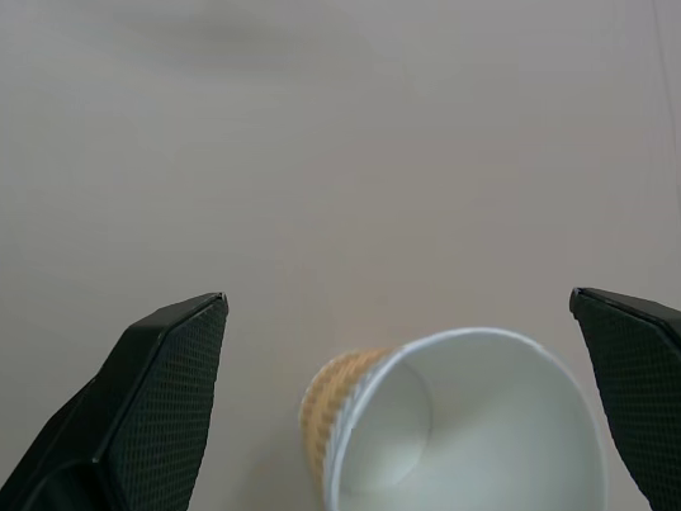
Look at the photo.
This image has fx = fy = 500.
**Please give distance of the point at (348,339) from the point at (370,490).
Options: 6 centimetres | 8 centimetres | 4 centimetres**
6 centimetres

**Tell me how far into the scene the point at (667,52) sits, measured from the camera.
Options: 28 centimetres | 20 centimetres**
28 centimetres

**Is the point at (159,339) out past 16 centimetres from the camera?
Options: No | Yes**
No

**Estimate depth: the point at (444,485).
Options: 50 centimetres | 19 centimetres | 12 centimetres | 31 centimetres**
19 centimetres

